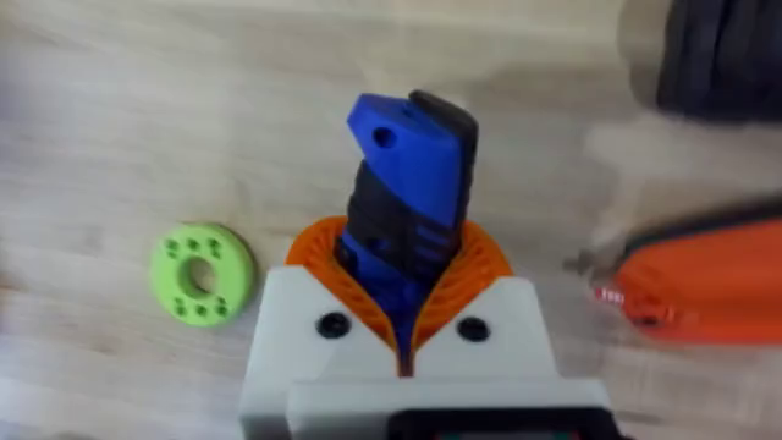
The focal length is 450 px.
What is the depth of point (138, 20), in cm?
37.7
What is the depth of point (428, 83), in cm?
35.9
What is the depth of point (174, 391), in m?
0.423
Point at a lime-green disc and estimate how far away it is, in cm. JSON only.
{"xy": [204, 245], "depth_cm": 37.8}
